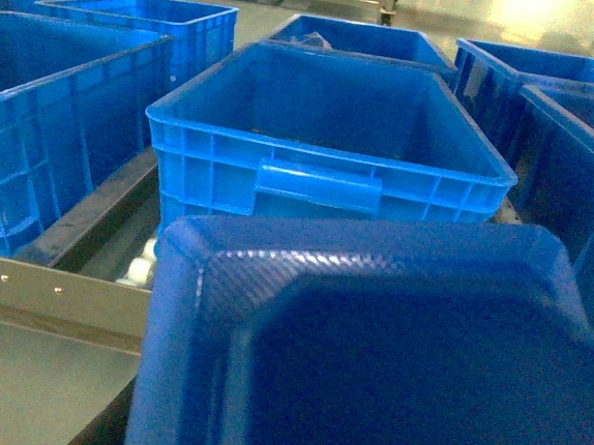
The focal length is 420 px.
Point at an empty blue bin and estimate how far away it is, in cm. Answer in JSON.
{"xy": [320, 170], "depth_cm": 34.8}
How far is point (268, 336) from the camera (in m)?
0.087
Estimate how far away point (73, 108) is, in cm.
46.7
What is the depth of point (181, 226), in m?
0.116
